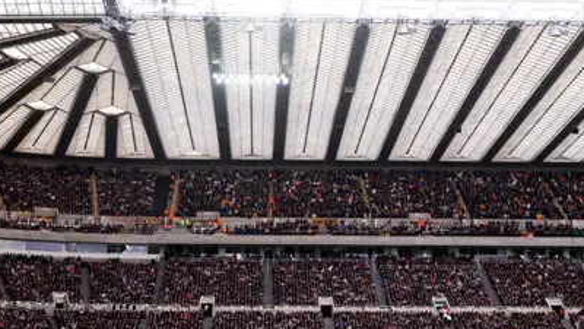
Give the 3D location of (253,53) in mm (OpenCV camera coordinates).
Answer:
(-2263, -6409, 45682)

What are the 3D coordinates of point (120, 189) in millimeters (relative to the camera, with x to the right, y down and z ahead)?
(-14906, 2158, 67403)

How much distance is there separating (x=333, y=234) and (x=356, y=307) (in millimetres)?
7965

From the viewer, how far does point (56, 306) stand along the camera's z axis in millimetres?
57256

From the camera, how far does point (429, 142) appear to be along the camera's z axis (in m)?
64.2

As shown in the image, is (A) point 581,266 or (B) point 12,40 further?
(A) point 581,266

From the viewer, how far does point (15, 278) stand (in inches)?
2303

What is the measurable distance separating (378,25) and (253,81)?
8486mm

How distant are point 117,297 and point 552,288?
1325 inches

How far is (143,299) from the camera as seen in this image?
5870cm

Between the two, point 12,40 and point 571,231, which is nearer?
point 12,40

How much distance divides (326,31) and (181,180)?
1177 inches

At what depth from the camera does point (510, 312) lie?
58.3 meters

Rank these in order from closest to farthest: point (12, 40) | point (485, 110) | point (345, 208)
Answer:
1. point (12, 40)
2. point (485, 110)
3. point (345, 208)

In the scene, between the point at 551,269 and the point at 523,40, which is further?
the point at 551,269

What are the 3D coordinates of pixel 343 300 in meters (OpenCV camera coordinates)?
(3.93, 10.33, 59.24)

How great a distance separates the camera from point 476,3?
4111 cm

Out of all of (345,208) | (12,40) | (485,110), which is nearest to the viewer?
(12,40)

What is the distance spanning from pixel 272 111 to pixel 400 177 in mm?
18590

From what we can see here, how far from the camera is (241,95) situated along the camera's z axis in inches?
2091

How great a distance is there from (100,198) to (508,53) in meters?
36.4

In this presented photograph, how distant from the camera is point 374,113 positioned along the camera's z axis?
56.4m

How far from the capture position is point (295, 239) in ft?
210
